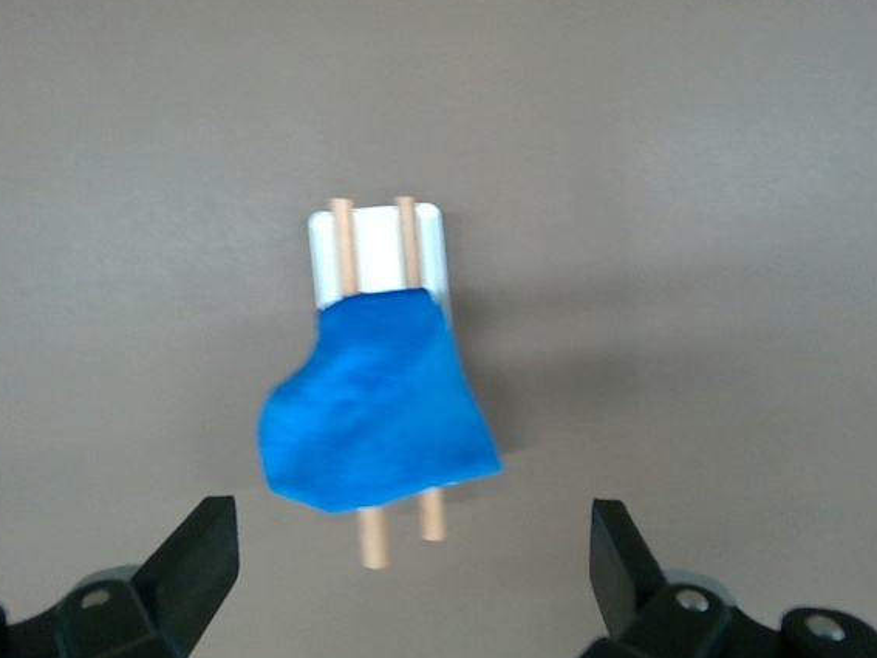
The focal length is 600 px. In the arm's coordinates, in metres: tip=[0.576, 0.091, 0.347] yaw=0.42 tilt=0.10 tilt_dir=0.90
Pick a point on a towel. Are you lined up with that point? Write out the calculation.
Towel: pixel (373, 426)
Spot straight below the gripper: (404, 395)
Offset right in the image ≈ -0.020 m
Offset up in the image ≈ -0.018 m
Image right, in the arm's axes = (cos(yaw), sin(yaw)) = (cos(0.42), sin(0.42)) = (0.913, 0.408)
Image up, in the arm's axes = (-sin(yaw), cos(yaw)) = (-0.408, 0.913)
Move = offset right × image right + offset up × image up = -0.020 × (0.913, 0.408) + (-0.018) × (-0.408, 0.913) = (-0.011, -0.025) m
New position = tip + move = (0.576, 0.091) + (-0.011, -0.025) = (0.565, 0.066) m
Distance to move = √((-0.011)² + (-0.025)²) = 0.027 m
Lined up (within 0.02 m)? 0.027 ≥ 0.02, so no
